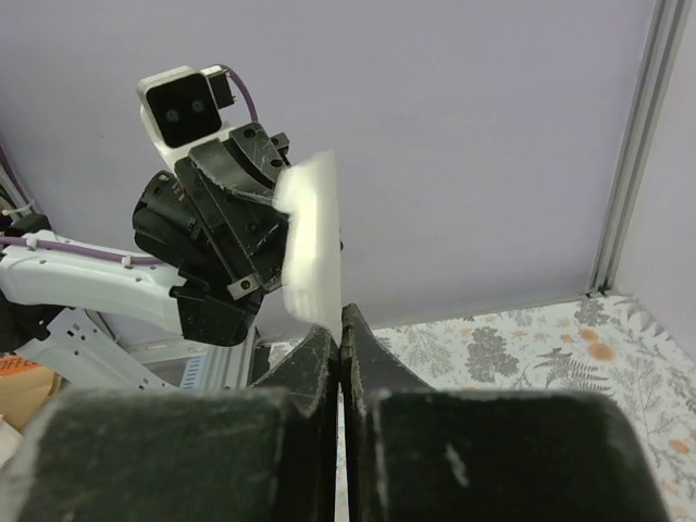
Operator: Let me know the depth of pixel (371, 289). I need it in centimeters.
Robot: Roughly 86.4 centimeters from the viewpoint.
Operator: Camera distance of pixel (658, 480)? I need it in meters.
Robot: 0.543 meters, roughly.
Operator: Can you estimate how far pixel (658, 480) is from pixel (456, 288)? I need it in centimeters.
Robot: Around 43.9 centimeters, point to point.
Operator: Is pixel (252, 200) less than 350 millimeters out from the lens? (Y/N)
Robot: Y
